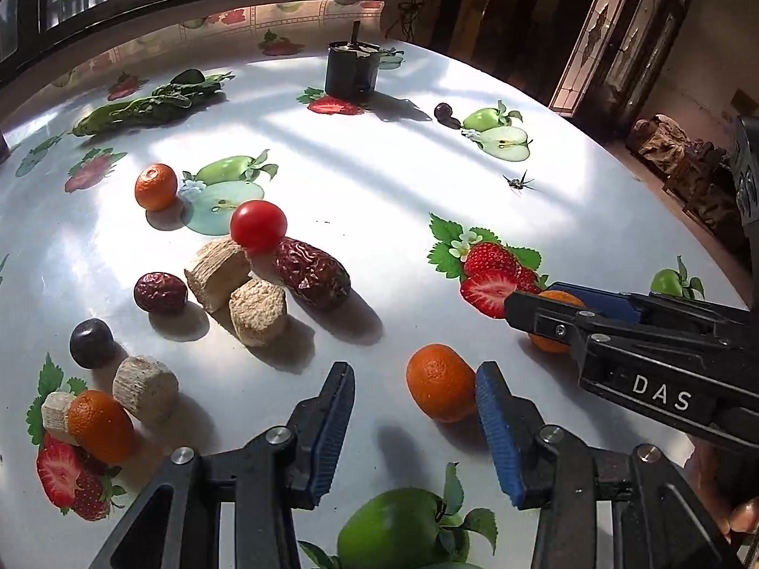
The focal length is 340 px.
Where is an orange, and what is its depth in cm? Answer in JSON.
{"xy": [439, 378], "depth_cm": 12.4}
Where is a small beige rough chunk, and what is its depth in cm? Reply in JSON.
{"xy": [258, 307], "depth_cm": 13.8}
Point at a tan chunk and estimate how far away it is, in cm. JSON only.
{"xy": [145, 386], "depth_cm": 9.5}
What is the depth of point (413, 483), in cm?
12.1
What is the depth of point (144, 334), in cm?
12.9
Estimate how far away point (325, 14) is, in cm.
43.6
